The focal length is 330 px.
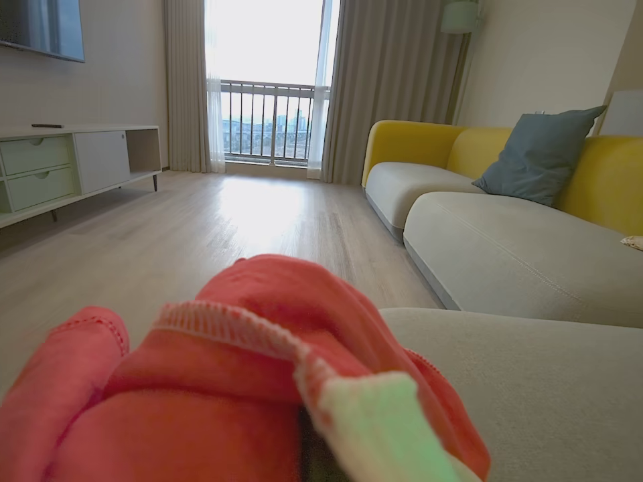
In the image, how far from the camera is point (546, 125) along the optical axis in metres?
1.583

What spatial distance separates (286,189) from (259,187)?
248 millimetres

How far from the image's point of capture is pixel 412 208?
1.673 metres

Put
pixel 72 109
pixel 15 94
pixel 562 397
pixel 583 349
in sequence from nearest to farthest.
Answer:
pixel 562 397, pixel 583 349, pixel 15 94, pixel 72 109

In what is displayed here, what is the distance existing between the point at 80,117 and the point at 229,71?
75.30 inches

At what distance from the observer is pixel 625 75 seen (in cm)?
178.4

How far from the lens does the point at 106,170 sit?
5.866ft

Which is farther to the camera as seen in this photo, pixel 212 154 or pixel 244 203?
pixel 212 154

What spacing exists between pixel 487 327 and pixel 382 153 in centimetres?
250.5

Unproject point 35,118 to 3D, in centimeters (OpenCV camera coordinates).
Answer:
(-157.0, -68.2, 162.7)

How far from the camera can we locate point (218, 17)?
3277 mm

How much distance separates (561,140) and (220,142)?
118.96 inches

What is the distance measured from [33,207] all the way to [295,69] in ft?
9.736

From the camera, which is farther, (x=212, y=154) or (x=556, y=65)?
(x=212, y=154)

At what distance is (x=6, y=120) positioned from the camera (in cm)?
144.6

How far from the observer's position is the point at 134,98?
8.741 ft

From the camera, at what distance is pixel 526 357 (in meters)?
0.437

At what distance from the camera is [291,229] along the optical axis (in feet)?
6.451

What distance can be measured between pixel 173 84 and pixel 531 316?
3.610m

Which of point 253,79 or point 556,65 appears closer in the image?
point 556,65

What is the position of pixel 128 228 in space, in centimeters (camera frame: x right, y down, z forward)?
(-105.2, -6.6, 170.7)

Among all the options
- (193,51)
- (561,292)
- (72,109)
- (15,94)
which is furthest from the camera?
(193,51)

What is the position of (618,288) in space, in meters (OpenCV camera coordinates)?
(0.588, 0.094, 0.720)
